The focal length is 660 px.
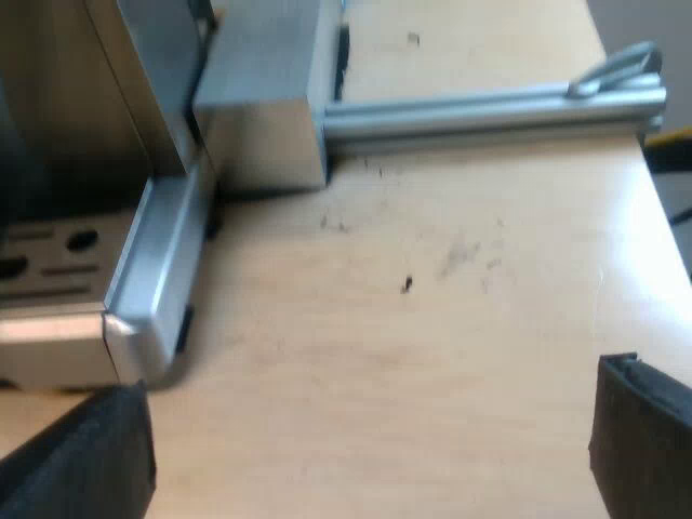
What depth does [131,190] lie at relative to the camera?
41.8 centimetres

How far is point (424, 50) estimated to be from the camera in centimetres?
59.5

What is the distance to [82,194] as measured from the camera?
423 millimetres

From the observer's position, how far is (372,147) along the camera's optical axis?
1.625 feet

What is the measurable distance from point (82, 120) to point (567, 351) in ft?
1.023

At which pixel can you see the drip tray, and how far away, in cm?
(152, 271), 37.2 cm

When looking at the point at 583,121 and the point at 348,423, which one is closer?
the point at 348,423

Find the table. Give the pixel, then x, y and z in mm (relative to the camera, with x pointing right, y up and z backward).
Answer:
(411, 357), at (31, -49, -373)

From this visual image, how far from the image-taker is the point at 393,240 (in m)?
0.437

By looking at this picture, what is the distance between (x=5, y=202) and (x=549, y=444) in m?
0.358

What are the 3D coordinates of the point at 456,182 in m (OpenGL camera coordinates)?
(0.071, 0.063, -0.467)

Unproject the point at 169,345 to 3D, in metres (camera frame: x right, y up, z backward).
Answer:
(-0.104, -0.041, -0.369)

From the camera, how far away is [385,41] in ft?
2.013

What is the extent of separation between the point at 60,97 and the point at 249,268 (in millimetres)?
150

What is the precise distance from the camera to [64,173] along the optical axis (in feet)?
1.399

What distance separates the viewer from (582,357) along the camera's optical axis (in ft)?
1.179

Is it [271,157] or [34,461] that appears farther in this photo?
[271,157]

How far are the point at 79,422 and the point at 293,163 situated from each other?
0.390m

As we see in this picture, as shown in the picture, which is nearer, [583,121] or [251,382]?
[251,382]
